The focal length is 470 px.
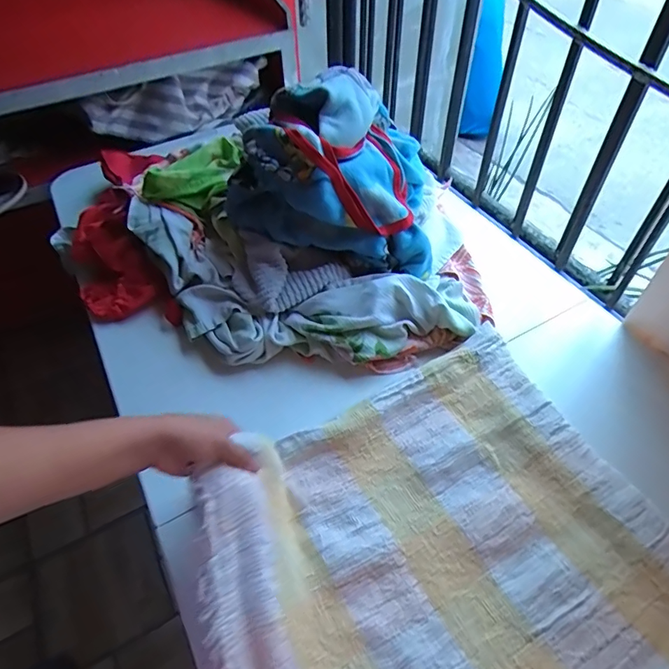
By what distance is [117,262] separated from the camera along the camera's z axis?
31.96 inches

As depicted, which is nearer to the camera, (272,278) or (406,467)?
(406,467)

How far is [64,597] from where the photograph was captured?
3.784 feet

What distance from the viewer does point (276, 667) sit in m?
0.44

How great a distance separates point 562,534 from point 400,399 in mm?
243

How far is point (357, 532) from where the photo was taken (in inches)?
21.11

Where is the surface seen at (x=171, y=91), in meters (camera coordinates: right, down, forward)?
(-0.382, -0.571, 1.095)

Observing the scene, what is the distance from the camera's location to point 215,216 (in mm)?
787

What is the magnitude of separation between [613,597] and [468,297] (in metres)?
0.44

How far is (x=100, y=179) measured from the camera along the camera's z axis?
1163 mm

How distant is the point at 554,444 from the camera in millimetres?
592

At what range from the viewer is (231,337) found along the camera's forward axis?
0.71 m

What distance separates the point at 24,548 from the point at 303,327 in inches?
44.59

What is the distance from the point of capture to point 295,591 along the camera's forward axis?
1.606ft

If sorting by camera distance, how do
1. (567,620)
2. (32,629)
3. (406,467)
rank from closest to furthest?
(567,620) < (406,467) < (32,629)

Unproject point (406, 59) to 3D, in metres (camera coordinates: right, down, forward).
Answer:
(0.174, -0.663, 1.123)

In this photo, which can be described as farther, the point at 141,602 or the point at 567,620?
the point at 141,602

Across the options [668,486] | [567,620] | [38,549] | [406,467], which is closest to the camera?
[567,620]

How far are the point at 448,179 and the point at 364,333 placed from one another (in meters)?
0.53

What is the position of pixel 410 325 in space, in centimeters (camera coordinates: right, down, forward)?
(11.5, -1.4, 70.4)

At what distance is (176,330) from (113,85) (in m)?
0.69

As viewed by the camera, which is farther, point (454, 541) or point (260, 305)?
point (260, 305)

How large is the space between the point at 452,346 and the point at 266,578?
0.42 meters
